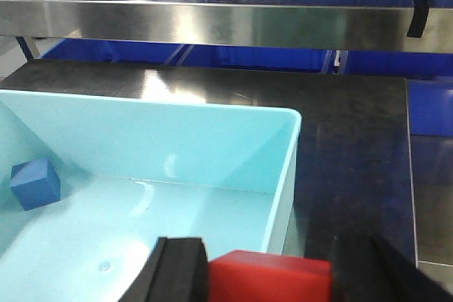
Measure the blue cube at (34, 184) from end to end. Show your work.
Real span ≈ 4.6 cm
Endpoints: (28, 162), (41, 205)
Apparent span = √((41 - 28)² + (205 - 162)²) = 45 px
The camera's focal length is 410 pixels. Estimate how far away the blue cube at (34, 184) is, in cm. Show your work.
Depth = focal length · real span / apparent span = 410 · 4.6 / 45 = 41.9 cm
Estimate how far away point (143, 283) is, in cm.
8.9
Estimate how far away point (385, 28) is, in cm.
52.7
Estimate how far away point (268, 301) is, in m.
0.108
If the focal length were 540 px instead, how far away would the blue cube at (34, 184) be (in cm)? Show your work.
Depth = focal length · real span / apparent span = 540 · 4.6 / 45 = 55.2 cm
